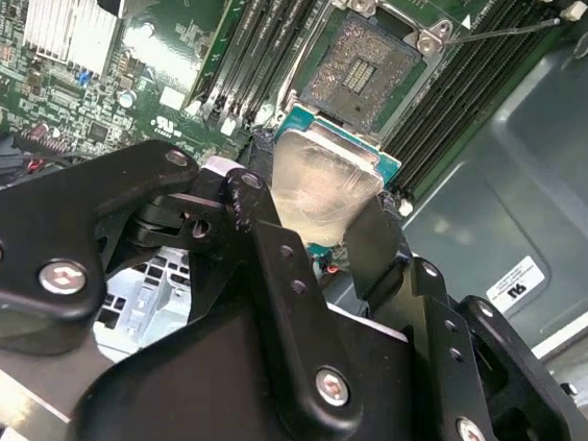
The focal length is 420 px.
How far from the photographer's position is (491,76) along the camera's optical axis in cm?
24.8

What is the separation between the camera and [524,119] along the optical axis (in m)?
0.246

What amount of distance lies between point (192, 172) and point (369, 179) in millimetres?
68

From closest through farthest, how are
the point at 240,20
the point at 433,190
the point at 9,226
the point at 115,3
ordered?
the point at 9,226 → the point at 115,3 → the point at 240,20 → the point at 433,190

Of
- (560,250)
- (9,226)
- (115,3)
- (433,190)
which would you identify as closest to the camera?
(9,226)

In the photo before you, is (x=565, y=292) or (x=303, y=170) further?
(x=565, y=292)

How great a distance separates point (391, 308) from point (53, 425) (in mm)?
82

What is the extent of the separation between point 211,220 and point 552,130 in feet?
0.677

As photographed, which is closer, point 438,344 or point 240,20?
point 438,344

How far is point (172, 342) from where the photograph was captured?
65mm

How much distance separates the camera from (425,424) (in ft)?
0.230

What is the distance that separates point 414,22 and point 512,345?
185mm

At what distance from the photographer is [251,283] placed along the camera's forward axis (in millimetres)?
82

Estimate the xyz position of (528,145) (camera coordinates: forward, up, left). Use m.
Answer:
(0.234, 0.043, -0.133)

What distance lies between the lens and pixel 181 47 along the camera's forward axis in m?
0.238

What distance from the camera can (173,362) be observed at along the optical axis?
6.1 centimetres

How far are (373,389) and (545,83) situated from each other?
0.241 m

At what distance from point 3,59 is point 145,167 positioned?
219 mm

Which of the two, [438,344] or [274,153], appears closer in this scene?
[438,344]

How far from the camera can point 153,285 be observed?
1.049 feet

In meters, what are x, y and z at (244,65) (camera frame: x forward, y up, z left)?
(0.242, 0.092, 0.029)

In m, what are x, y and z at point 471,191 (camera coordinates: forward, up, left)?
(0.260, 0.018, -0.112)

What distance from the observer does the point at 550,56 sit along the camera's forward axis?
0.791ft
